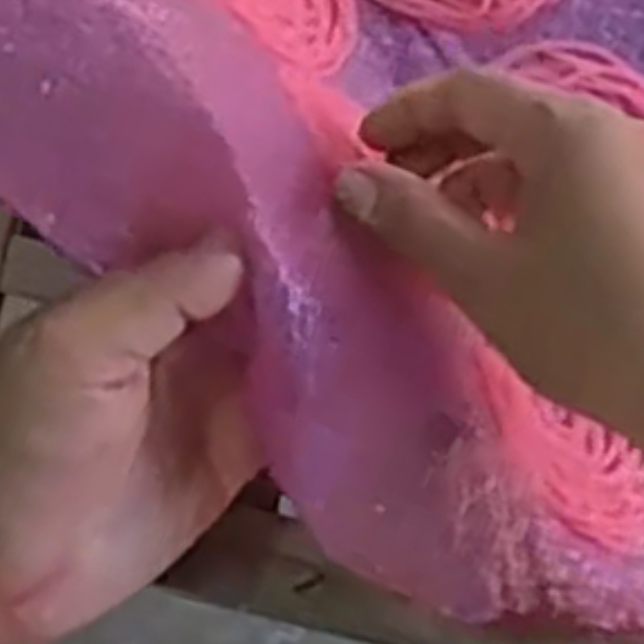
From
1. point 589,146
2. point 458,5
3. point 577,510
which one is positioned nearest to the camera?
point 589,146

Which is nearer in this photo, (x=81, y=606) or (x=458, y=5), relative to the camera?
(x=81, y=606)

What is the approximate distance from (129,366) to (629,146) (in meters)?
0.133

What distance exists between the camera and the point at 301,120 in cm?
40.2

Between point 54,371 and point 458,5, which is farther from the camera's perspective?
point 458,5

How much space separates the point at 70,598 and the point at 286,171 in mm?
121

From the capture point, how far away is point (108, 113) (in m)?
0.363

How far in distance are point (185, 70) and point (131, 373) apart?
3.01 inches

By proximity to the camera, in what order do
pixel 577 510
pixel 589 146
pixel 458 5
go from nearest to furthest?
pixel 589 146 → pixel 577 510 → pixel 458 5

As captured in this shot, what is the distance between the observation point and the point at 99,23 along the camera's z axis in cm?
36.0

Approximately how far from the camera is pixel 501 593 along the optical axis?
0.376 metres

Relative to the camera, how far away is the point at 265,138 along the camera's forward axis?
1.244 feet

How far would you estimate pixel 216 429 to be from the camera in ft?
1.300

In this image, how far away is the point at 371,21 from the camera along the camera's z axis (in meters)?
0.477

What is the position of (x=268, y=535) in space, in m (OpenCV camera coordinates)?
(-0.015, 0.061, 0.427)

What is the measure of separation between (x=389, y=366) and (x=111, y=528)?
8.2 centimetres

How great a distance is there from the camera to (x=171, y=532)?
1.283 ft

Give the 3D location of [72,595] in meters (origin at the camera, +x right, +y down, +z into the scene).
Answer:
(-0.062, 0.068, 0.372)

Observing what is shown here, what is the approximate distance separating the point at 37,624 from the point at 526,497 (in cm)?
13.1

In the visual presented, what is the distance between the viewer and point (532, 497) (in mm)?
397

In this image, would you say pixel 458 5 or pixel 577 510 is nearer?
pixel 577 510

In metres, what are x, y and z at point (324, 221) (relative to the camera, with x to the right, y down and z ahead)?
(0.001, -0.027, 0.385)
